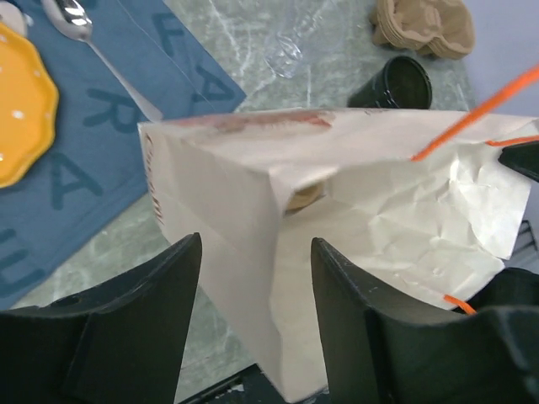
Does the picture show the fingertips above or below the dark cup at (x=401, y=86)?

Below.

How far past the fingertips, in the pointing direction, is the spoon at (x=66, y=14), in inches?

Approx. 11.4 inches.

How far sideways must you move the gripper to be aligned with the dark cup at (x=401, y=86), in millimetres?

Right by 197 millimetres.

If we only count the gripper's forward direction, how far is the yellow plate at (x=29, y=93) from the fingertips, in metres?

Approx. 0.209 metres.

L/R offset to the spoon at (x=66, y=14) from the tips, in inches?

Left by 8.4 inches.

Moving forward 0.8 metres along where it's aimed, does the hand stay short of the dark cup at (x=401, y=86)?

No.

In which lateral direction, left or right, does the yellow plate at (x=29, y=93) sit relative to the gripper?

Left.

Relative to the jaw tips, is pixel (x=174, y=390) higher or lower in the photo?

Lower.

